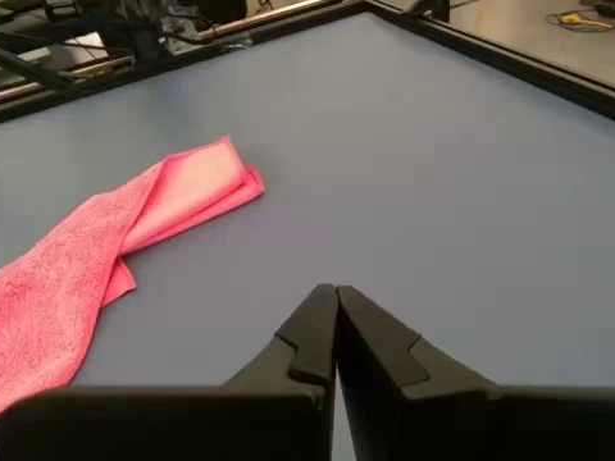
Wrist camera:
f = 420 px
Need depth of pixel (x=12, y=101) from the camera. Measure in cm. Leave out the unit. 65.5
Need depth of pixel (x=559, y=179) from the camera. Measure in cm. Leave out the unit. 31.5
Need depth of pixel (x=145, y=154) from the camera. Measure in cm. Leave out the unit. 46.5
